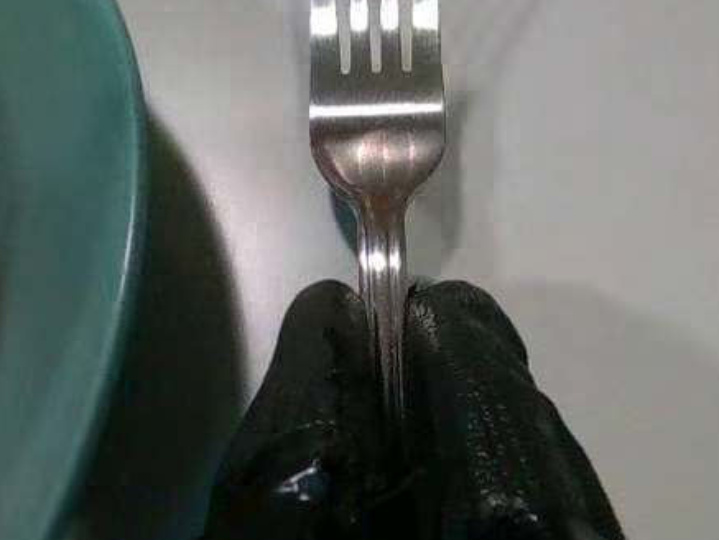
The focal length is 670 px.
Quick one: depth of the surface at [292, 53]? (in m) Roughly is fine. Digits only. 0.13
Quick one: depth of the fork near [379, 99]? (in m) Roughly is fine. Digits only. 0.10
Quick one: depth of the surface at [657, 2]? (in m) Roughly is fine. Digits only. 0.13
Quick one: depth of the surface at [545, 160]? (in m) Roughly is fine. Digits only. 0.12
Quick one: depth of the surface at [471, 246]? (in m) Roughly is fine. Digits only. 0.11
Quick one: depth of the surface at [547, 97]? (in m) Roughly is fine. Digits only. 0.12
